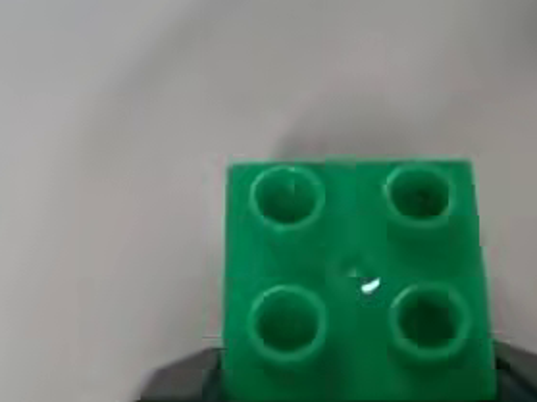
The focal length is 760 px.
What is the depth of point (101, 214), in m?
0.122
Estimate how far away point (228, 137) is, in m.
0.127
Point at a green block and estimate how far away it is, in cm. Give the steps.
Pixel: (358, 281)
Endpoints: (222, 297), (487, 297)
Size in the image = 487 - 222 = 265 px
Physical size ≈ 3.0 cm
Distance from the camera = focal length * physical size / size in the image = 760 * 3.0 / 265 = 8.6 cm
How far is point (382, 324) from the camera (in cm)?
8.5
